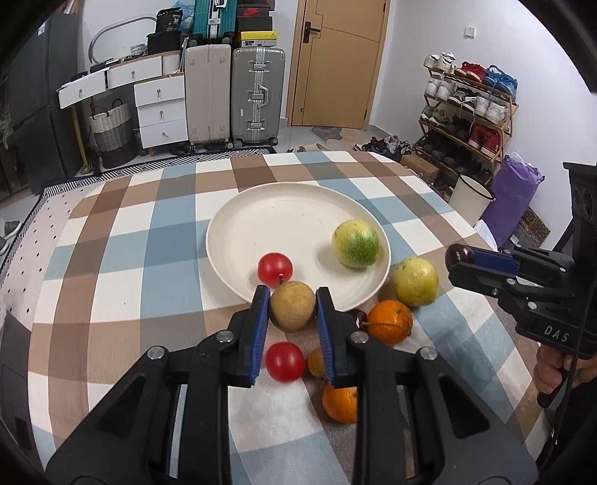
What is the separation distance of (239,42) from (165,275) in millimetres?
1781

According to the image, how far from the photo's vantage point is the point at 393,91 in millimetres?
2033

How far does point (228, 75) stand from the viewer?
4.247 feet

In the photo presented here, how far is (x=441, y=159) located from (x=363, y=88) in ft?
4.410

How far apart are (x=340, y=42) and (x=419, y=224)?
2.399 metres

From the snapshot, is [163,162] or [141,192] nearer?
[141,192]

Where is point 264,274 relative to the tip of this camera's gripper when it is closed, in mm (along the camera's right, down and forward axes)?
(-29, 7, 105)

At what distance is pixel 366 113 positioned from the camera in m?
2.411

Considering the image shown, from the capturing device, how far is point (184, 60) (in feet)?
3.679

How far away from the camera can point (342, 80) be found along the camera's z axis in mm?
2047

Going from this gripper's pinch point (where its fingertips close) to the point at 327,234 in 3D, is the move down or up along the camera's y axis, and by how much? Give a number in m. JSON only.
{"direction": "up", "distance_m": 0.035}

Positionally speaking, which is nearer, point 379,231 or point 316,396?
point 316,396

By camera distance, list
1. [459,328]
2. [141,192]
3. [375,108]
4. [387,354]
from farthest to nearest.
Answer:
[375,108] > [141,192] > [459,328] > [387,354]

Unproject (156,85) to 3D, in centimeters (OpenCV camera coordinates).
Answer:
(-96.9, -106.1, 116.8)

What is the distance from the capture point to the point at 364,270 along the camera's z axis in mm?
277

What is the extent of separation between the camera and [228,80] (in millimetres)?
1325

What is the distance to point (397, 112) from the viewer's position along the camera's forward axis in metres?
2.085

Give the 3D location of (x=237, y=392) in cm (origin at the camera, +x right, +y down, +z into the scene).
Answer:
(-4.9, 14.1, 16.6)

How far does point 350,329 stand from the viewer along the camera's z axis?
0.080 meters

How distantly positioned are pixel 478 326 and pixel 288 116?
2.454m

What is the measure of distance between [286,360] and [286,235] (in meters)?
0.177

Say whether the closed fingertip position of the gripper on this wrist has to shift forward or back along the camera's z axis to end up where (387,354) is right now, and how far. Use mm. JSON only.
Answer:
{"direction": "back", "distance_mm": 68}

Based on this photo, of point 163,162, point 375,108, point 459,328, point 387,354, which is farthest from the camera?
point 375,108

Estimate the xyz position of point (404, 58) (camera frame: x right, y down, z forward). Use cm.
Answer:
(120.4, -189.0, 169.3)

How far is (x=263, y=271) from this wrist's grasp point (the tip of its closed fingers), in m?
0.110

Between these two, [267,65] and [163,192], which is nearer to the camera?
[163,192]

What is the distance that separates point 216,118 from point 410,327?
5.822 ft
